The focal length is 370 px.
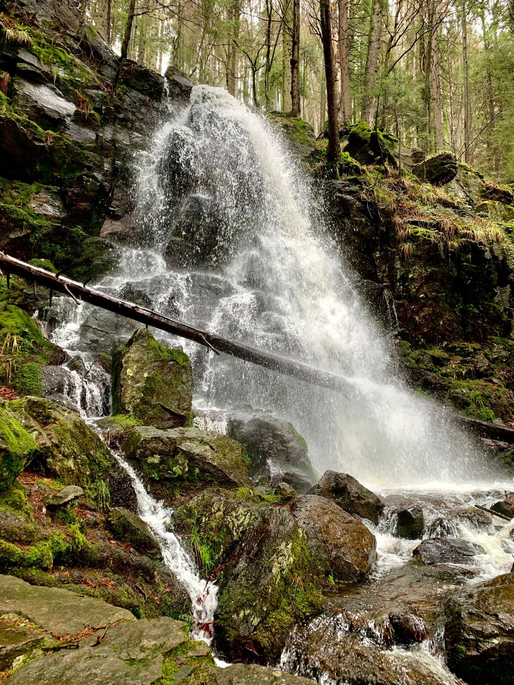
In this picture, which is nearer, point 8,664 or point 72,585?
point 8,664

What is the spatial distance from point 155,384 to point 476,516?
18.1 feet

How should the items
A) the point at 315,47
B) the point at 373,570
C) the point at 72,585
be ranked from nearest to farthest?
the point at 72,585, the point at 373,570, the point at 315,47

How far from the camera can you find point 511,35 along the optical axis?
59.0 feet

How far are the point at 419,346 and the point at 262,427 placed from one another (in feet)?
24.4

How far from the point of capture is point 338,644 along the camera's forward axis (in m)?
3.02

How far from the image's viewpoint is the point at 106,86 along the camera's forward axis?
548 inches

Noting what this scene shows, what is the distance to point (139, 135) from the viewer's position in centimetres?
1392

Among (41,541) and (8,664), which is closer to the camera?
(8,664)

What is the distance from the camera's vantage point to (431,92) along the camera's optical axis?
18.0m

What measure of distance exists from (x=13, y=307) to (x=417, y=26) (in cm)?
2307

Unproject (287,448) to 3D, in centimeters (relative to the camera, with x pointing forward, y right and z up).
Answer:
(688, 58, -200)

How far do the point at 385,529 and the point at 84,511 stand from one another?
441 cm

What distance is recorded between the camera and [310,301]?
12000 mm

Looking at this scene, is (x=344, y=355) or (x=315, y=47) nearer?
(x=344, y=355)

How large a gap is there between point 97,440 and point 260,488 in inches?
109

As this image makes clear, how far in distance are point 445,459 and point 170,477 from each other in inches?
289

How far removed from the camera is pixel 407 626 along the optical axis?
3078mm

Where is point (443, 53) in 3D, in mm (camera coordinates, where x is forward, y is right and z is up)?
(19969, 10170, 15817)

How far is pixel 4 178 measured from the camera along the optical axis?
10.0 m

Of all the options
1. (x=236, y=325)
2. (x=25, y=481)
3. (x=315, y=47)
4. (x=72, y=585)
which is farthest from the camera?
(x=315, y=47)

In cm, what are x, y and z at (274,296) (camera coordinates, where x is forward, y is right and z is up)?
(1180, 56, 147)

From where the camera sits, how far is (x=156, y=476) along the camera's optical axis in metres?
4.54
